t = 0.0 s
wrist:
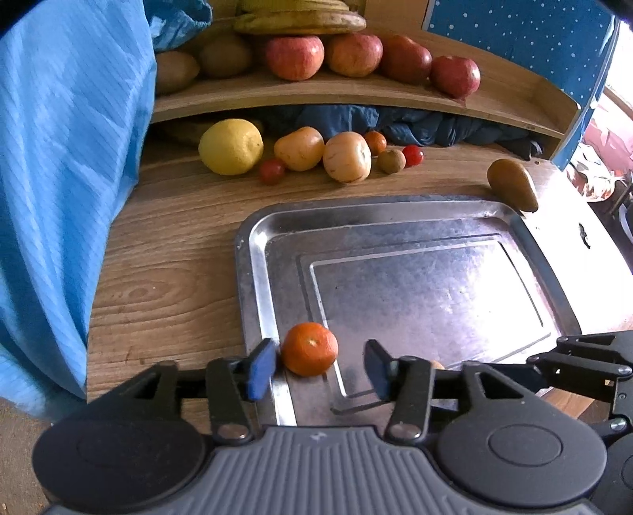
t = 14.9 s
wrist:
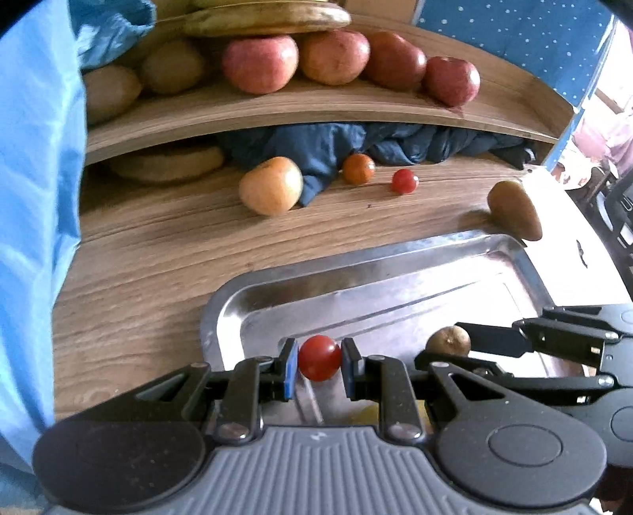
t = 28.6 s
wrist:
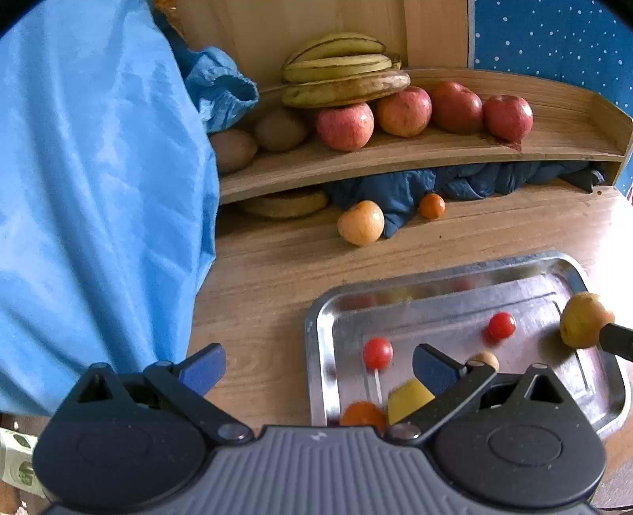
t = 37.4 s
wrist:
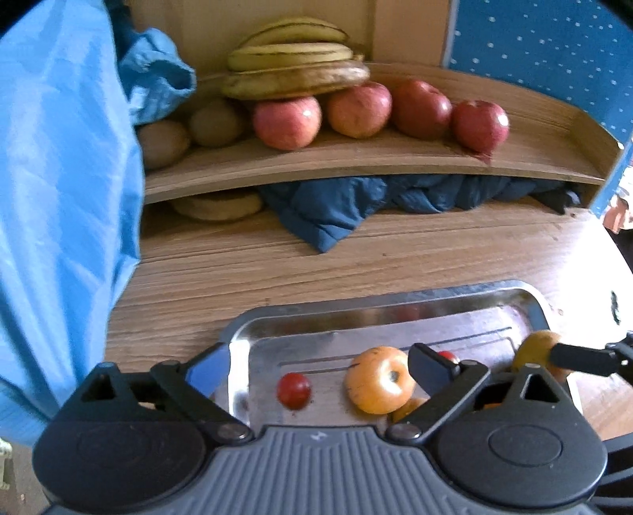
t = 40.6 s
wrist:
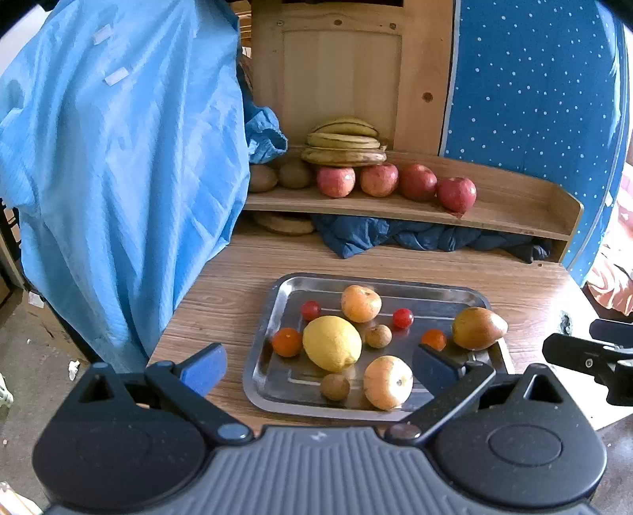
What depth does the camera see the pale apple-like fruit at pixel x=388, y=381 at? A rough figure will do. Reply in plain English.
Somewhere near 25 centimeters.

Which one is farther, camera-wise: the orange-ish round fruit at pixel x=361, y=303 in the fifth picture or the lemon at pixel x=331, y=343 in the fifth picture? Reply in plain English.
The orange-ish round fruit, by depth.

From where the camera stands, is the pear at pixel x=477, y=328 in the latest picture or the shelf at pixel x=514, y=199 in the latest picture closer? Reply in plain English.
The nearer one is the pear.

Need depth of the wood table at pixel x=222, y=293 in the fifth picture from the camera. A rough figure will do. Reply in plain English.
About 39 centimeters.

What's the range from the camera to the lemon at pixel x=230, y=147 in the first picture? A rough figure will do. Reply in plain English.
It's about 22 centimeters away.

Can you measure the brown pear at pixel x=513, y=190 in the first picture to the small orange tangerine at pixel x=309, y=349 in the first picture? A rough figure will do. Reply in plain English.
I get 28 centimeters.

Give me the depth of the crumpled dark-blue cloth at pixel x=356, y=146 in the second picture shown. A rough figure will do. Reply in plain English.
The crumpled dark-blue cloth at pixel x=356, y=146 in the second picture shown sits about 24 centimeters away.

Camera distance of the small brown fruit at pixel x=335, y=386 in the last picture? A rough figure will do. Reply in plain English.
Roughly 27 centimeters from the viewpoint.

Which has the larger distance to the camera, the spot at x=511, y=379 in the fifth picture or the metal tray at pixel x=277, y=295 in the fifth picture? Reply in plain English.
I think the metal tray at pixel x=277, y=295 in the fifth picture.

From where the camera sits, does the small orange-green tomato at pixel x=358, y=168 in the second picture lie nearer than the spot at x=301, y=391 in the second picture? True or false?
false

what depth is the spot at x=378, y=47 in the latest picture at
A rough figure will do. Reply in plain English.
The spot at x=378, y=47 in the latest picture sits about 38 centimeters away.

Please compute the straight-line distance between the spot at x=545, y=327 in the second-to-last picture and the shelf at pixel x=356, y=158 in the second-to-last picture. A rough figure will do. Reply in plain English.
Best guess: 24 centimeters.

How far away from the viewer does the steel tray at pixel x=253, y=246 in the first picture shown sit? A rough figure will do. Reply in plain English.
The camera is 21 centimeters from the steel tray at pixel x=253, y=246 in the first picture shown.

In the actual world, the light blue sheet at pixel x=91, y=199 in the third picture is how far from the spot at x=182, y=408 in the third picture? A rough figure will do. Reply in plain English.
~16 centimeters

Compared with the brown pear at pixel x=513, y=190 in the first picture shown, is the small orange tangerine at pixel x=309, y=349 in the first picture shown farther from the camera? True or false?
false

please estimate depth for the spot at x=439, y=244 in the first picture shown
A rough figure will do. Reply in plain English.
The depth is 24 centimeters.

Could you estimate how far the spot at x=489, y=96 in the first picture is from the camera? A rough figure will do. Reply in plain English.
34 centimeters.

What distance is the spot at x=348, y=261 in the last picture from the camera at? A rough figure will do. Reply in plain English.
The depth is 45 centimeters.

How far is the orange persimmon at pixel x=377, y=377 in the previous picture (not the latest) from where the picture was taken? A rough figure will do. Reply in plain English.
About 17 centimeters from the camera.

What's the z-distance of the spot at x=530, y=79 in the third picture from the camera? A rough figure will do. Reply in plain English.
The spot at x=530, y=79 in the third picture sits about 27 centimeters away.

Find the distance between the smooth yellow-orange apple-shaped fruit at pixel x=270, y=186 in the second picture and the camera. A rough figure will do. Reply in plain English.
20 centimeters from the camera.

